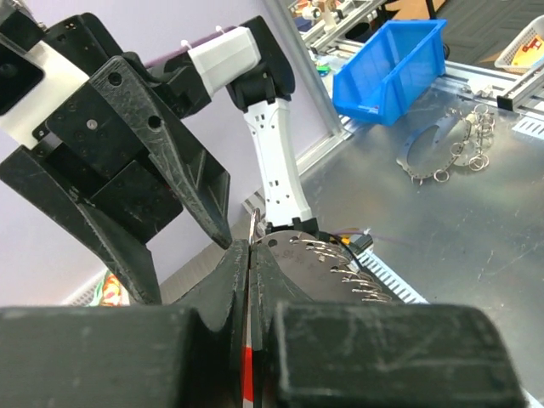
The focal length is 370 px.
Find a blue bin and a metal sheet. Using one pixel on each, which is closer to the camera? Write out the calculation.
Blue bin: at (385, 88), depth ≈ 75.4 cm
Metal sheet: at (498, 242), depth ≈ 53.9 cm
Comparison: 53.9 < 75.4
Answer: metal sheet
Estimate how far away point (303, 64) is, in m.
0.785
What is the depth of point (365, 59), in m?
0.879
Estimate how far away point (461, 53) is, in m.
2.117
